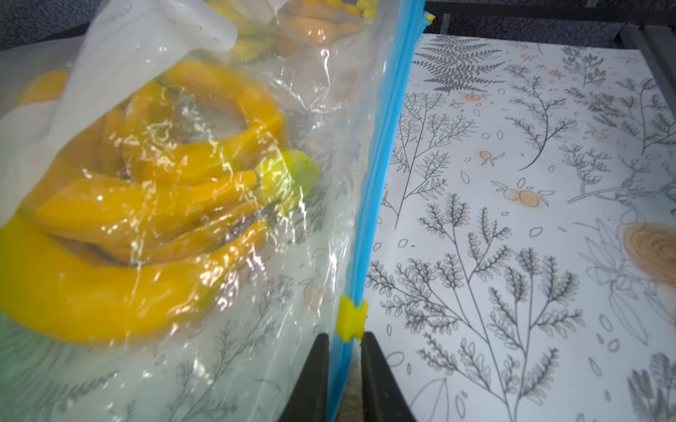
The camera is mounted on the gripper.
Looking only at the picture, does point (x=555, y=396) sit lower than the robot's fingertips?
yes
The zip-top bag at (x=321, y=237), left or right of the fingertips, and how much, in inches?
0.5 in to the left
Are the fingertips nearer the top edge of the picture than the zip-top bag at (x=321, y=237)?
no
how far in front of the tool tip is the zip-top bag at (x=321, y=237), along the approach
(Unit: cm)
6.0 cm
